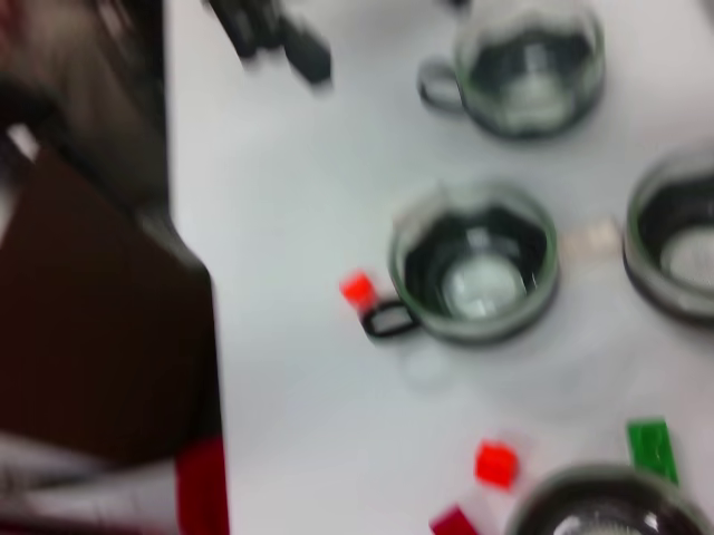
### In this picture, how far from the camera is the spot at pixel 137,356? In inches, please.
41.5 inches

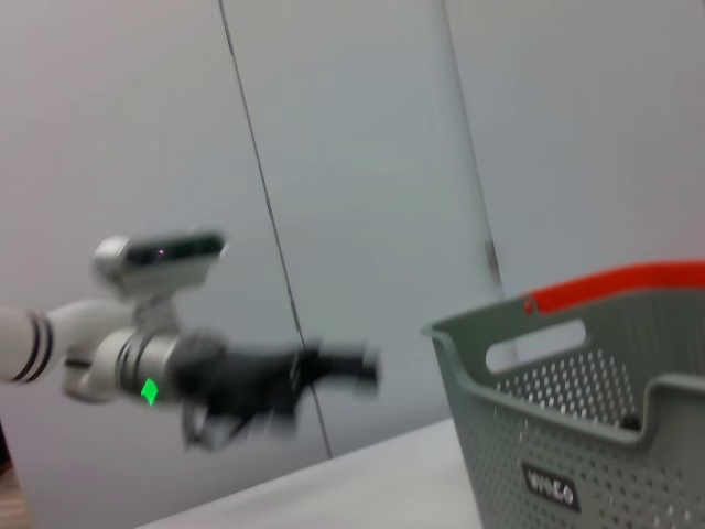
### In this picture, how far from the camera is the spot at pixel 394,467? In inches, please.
31.8 inches

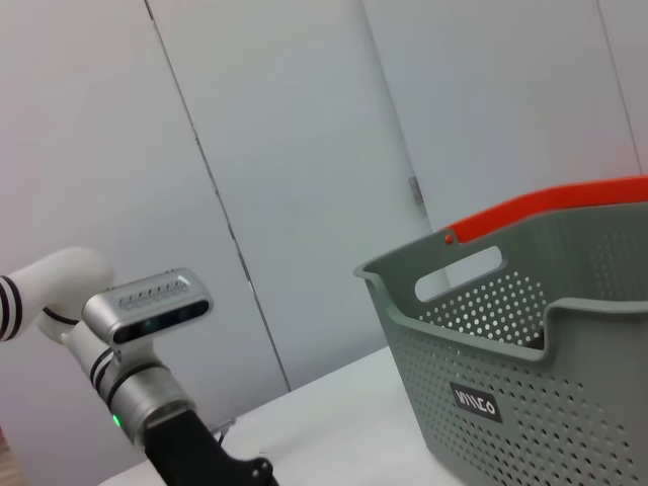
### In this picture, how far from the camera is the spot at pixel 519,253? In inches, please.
26.2 inches

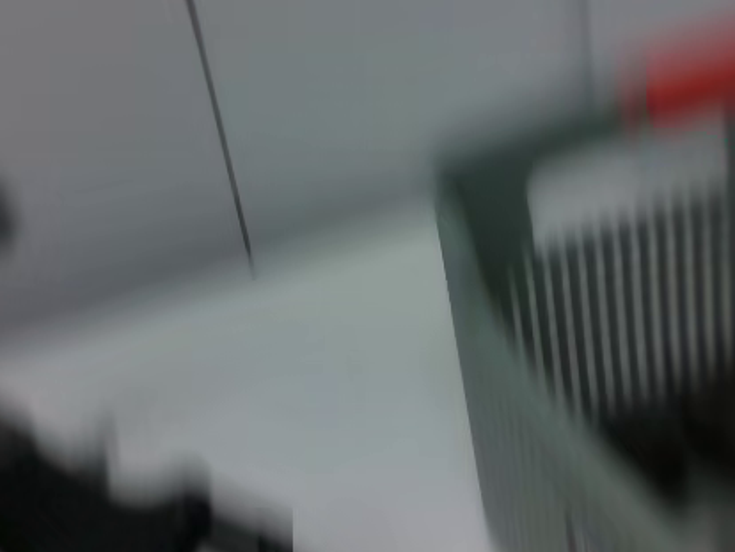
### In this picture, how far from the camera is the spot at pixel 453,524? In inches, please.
24.7 inches

